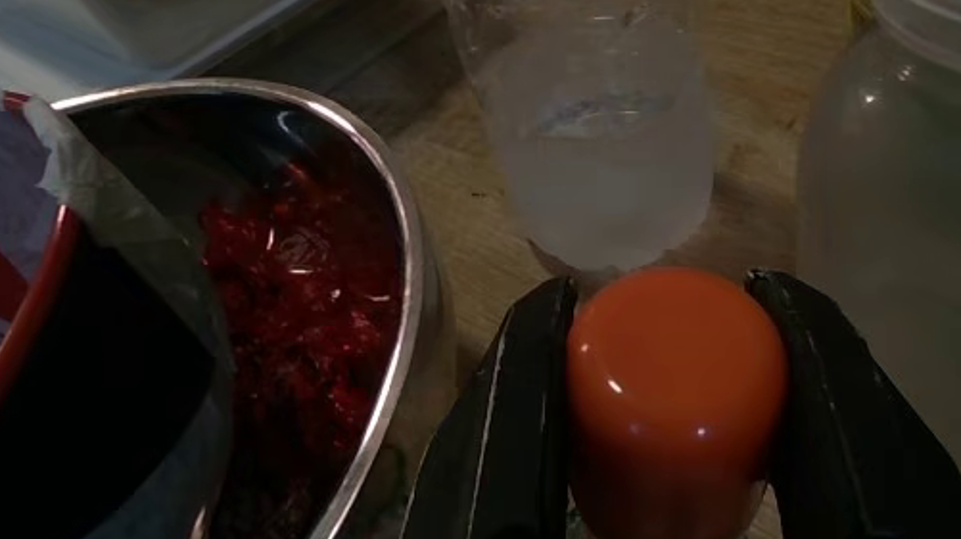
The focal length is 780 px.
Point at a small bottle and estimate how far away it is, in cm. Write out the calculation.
Location: (676, 359)
Edges: (574, 450), (768, 450)
Span in pixels = 768 − 574 = 194 px
Actual span ≈ 2.0 cm
Depth = focal length × actual span ÷ span in pixels = 780 × 2.0 ÷ 194 = 8.0 cm
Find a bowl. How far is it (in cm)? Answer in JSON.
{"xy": [202, 144], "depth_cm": 22.8}
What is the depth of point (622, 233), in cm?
24.9
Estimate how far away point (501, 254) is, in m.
0.28
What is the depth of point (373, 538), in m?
0.13
